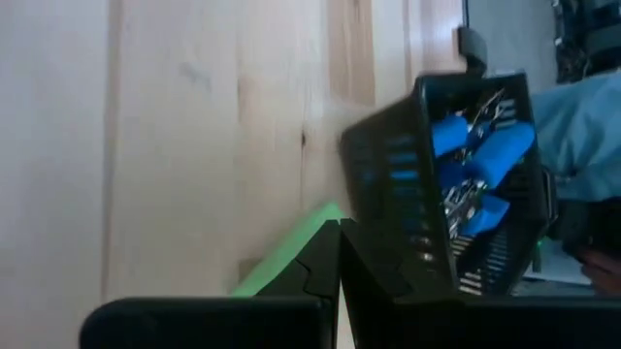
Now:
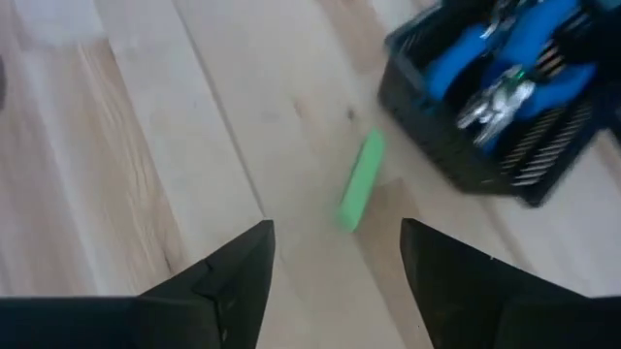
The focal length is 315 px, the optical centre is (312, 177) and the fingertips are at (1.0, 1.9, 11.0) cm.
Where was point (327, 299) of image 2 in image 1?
out of view
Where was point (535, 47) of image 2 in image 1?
[504, 169]
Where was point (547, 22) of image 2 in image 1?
[515, 150]
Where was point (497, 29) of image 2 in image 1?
[473, 130]
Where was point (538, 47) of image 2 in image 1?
[505, 171]
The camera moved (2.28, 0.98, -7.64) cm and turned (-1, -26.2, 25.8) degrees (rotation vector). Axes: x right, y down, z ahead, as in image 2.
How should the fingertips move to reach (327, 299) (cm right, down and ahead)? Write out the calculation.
In image 1: out of view, so can't triangulate
Estimated depth ≈ 18.6 cm
Right of the camera = (x − centre x) × depth / focal length = (327 − 312) × 18.6 / 315 = 0.9 cm
Down from the camera = (y − centre y) × depth / focal length = (299 − 177) × 18.6 / 315 = 7.2 cm
Offset = (right, down, depth) − fingertips = (0.9, 7.2, 18.6) − (1.0, 1.9, 11.0) = (-0.1, 5.3, 7.6) cm
Would closing now pinch that exact spot? no
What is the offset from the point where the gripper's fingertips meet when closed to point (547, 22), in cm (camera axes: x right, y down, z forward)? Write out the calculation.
In image 1: (515, 150)
Lens distortion: small
Without the rotation = (515, 150) rotated by (1, 26.2, -25.8) degrees = (764, -54)
Shift in x = 764 − 547 = 217 px
Pixels from centre = 764 − 312 = 452 px
Depth = (focal length × move right − pixels from centre × move ahead) / shift = (315 × 2.28 − 452 × (-7.64)) / 217 = (718.2 − (-3453.28)) / 217 = 4171.48 / 217 = 19.2 cm
Right of the camera ≈ 14.5 cm
Down from the camera ≈ -9.6 cm
Offset = (right, down, depth) − fingertips = (14.5, -9.6, 19.2) − (1.0, 1.9, 11.0) = (13.5, -11.5, 8.2) cm
Would closing now pinch that exact spot? no
